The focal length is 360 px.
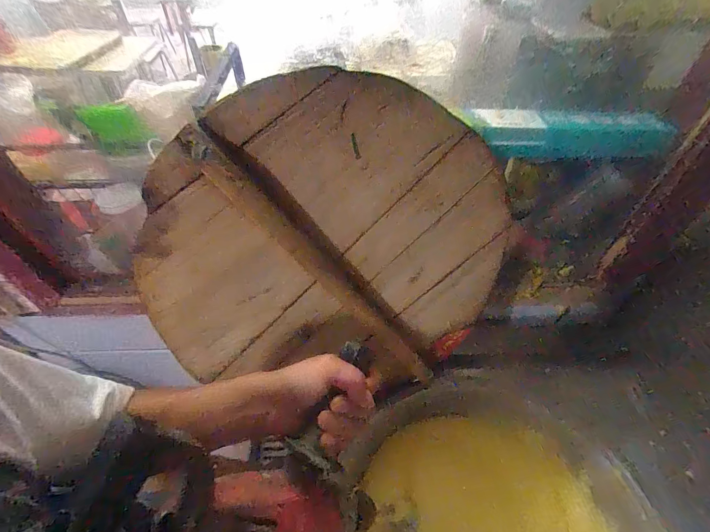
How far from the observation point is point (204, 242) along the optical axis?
45.8 cm

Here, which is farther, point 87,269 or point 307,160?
point 87,269

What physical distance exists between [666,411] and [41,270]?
1.096m

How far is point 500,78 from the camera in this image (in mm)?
607

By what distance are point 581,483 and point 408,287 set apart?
0.475m

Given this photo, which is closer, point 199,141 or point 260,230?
point 199,141

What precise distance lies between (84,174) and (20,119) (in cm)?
17.4

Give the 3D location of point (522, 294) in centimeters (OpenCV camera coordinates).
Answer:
(32.8, 5.6, 69.8)

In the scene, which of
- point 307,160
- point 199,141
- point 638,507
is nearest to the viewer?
point 199,141

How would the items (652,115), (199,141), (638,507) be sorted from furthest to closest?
1. (638,507)
2. (652,115)
3. (199,141)

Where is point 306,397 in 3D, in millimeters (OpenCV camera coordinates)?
(-45, 121, 326)

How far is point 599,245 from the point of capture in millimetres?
636

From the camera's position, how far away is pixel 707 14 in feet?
1.740

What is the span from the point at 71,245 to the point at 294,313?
42.7cm

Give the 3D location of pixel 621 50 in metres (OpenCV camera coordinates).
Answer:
(0.425, -0.344, 0.566)

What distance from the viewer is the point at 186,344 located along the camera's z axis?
0.534m

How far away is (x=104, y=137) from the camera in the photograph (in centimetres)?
56.6

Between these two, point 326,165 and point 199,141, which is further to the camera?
point 326,165

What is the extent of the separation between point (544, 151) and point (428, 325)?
12.57 inches

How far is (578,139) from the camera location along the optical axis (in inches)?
20.32

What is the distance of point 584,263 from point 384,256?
40.9 centimetres

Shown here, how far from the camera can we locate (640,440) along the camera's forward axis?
0.609 meters

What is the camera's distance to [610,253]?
0.643 metres
